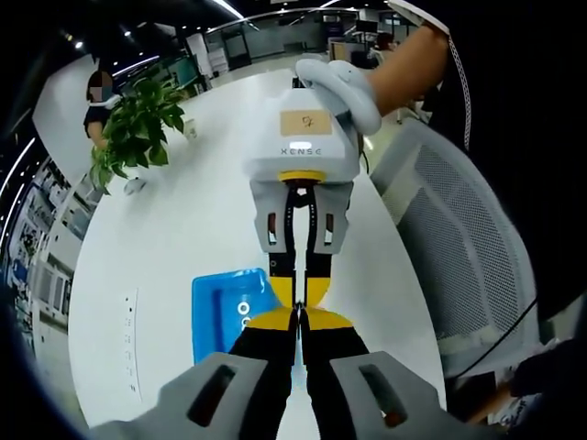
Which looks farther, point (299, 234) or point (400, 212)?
point (400, 212)

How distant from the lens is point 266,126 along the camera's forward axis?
8.6 centimetres

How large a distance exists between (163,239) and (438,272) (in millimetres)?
585

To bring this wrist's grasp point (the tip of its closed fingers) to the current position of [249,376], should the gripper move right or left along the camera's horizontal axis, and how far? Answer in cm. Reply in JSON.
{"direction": "left", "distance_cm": 1.8}

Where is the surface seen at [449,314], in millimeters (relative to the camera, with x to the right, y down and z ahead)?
(264, 163, 225)

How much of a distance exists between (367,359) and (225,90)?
1.52 metres

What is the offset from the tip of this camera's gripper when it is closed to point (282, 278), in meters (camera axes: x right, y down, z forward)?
(-0.017, -0.008, 0.047)

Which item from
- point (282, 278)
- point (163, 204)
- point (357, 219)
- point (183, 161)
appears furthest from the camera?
point (183, 161)

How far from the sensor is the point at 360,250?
30.5 centimetres

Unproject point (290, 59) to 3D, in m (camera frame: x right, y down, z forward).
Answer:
(-0.194, -4.620, 4.112)

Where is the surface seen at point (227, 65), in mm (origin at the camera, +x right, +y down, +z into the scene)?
(-2097, -4700, 4183)

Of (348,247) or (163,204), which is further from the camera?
(163,204)

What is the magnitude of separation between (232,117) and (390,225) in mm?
729

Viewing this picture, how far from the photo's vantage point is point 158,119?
39.9cm

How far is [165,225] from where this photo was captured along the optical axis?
40.9 centimetres

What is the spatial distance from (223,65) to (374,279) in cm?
656.3

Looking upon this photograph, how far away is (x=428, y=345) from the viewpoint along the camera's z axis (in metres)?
0.19

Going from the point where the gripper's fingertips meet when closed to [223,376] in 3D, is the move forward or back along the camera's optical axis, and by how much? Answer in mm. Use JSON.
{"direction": "back", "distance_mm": 70}

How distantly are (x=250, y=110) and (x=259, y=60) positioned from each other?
5911 millimetres

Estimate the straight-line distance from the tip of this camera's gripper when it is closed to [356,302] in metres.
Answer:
0.18

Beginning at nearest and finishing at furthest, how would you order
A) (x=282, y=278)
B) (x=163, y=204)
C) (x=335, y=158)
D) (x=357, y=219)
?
1. (x=335, y=158)
2. (x=282, y=278)
3. (x=357, y=219)
4. (x=163, y=204)

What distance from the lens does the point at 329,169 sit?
91 mm

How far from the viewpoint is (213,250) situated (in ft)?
1.14

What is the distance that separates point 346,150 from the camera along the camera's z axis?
86 mm

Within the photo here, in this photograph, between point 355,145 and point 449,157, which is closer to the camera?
point 355,145

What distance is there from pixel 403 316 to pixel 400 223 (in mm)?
225

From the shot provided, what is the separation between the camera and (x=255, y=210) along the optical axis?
15.26 inches
